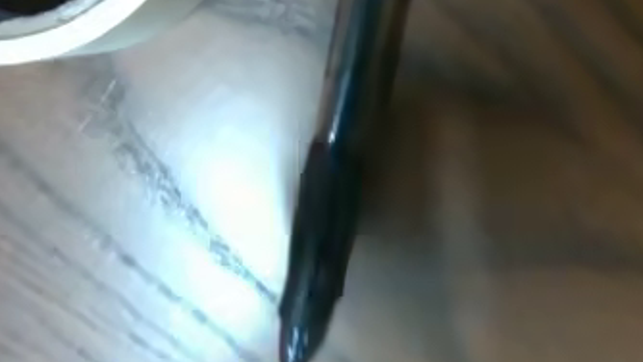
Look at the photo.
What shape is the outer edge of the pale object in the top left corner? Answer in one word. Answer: Round
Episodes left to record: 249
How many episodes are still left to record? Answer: There are 249 episodes left to record.
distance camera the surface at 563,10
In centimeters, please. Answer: 11.7
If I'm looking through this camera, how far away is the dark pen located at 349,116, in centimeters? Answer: 13.0
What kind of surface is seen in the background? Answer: It is a surface with a wood-grain pattern.
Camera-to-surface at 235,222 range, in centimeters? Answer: 14.3
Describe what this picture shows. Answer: A blurry close-up shows a dark, shiny pen-like object over a wood-grain surface, with part of a pale, curved object in the top left corner.
